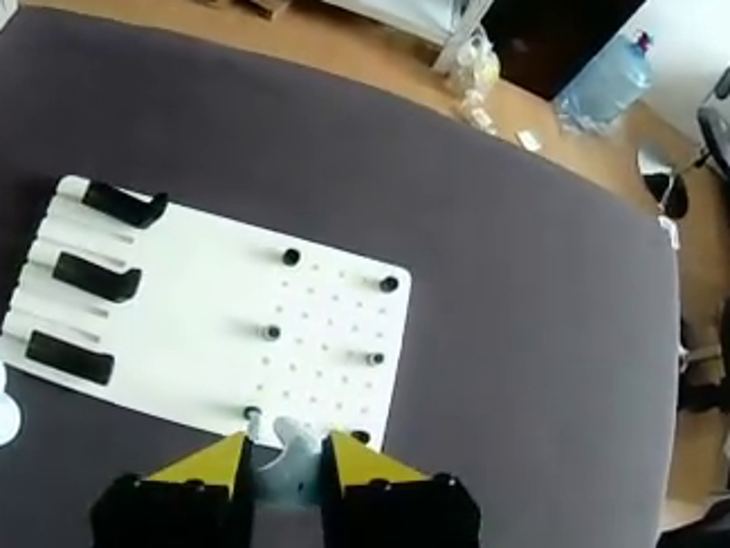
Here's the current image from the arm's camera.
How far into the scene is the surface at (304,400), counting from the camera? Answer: Around 33.2 centimeters.
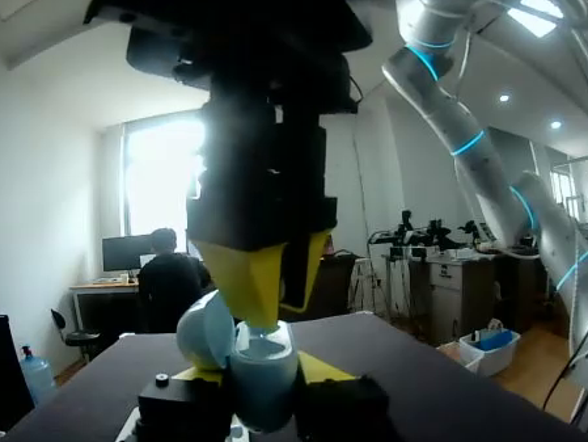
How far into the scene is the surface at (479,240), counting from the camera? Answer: Around 194.6 centimeters.
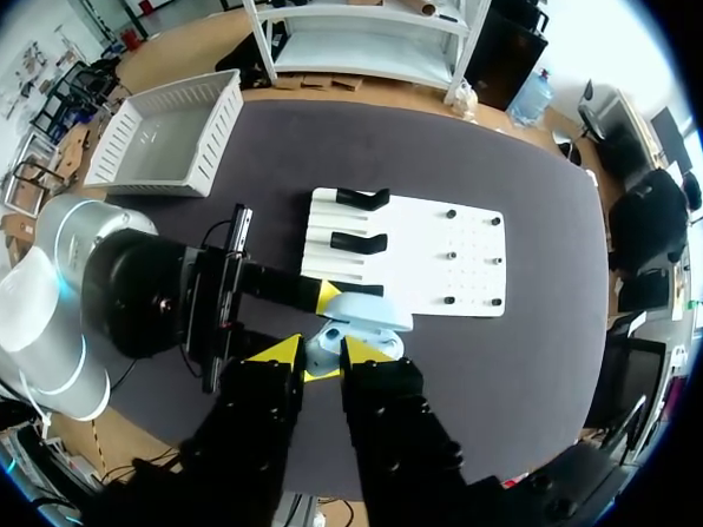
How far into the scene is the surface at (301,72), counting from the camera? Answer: Around 122.2 centimeters.
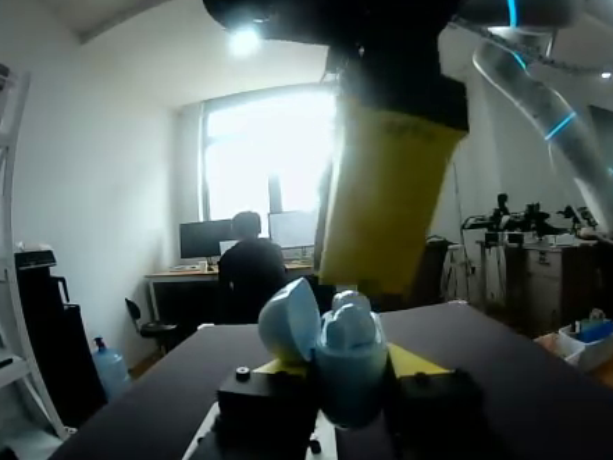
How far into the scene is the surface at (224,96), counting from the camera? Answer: Around 290.1 centimeters.
